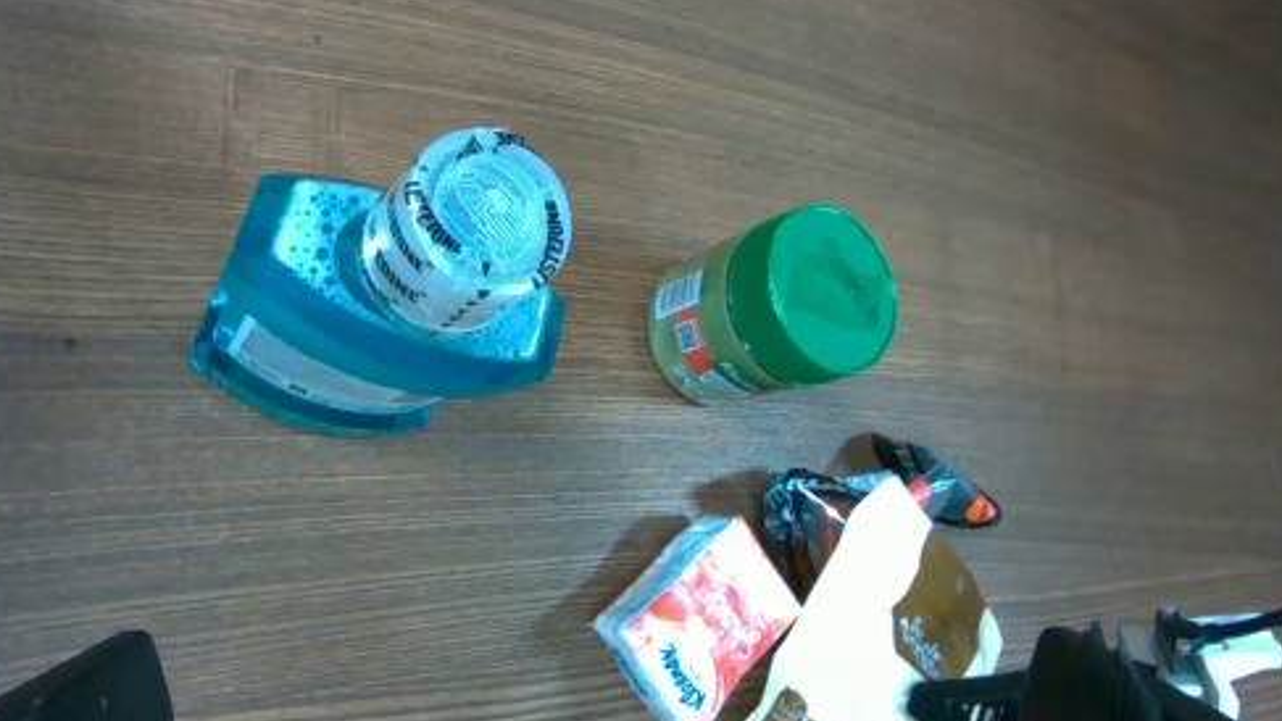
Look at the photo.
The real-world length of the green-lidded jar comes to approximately 10.0 cm.
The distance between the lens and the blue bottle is 17.1 cm.
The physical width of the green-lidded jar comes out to 6.0 cm.
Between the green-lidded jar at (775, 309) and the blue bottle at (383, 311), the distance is 16.8 cm.
